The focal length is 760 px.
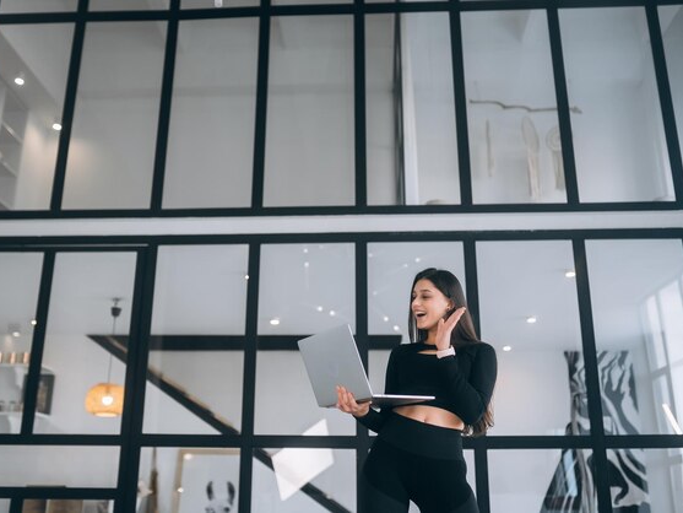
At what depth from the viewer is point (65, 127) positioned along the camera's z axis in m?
3.93

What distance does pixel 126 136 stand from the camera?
3907 mm

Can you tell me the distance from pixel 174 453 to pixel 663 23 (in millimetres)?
3247

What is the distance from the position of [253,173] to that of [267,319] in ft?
2.46

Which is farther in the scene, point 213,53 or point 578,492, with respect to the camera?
point 213,53

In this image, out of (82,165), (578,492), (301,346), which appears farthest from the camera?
(82,165)

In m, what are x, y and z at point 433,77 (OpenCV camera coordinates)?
(0.47, -0.91, 3.92)

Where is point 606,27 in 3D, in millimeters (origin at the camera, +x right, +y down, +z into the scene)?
(1375, -1187, 3992)

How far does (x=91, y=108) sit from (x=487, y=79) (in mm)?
2053

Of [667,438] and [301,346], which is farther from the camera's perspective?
[667,438]

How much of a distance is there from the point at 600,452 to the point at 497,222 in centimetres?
112

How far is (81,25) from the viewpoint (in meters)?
4.12

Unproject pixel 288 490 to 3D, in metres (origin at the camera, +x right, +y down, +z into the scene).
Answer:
(-0.23, 1.02, 3.34)

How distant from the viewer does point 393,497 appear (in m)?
2.24

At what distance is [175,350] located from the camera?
3541mm

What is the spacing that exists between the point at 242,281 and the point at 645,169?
6.61 feet

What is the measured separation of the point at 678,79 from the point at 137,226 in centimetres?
280

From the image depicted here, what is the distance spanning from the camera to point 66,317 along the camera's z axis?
363cm

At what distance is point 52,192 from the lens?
3.82m

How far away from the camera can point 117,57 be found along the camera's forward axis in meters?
4.06

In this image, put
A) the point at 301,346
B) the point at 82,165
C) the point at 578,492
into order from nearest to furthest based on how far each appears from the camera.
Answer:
the point at 301,346 < the point at 578,492 < the point at 82,165

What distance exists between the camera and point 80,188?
12.6ft

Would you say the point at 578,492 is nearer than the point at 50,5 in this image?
Yes
